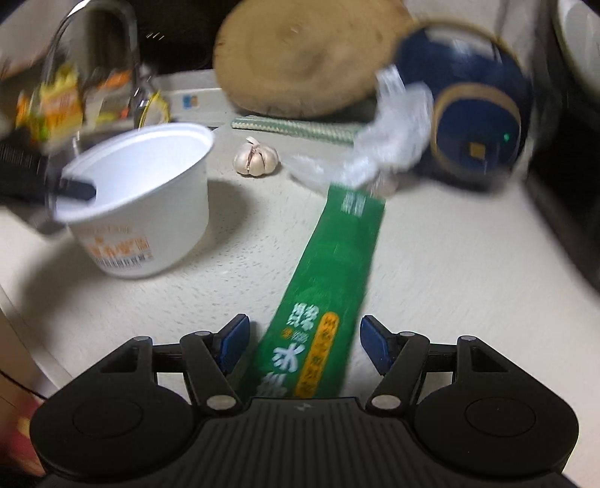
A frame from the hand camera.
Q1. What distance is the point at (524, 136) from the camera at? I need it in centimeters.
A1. 24.7cm

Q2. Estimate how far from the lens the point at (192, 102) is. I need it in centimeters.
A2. 58.1cm

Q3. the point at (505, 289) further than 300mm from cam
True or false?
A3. False

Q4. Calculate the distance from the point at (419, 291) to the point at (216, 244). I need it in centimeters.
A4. 16.4cm

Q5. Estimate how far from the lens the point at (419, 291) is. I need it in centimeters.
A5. 19.5cm

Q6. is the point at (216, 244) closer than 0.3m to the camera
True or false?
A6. True

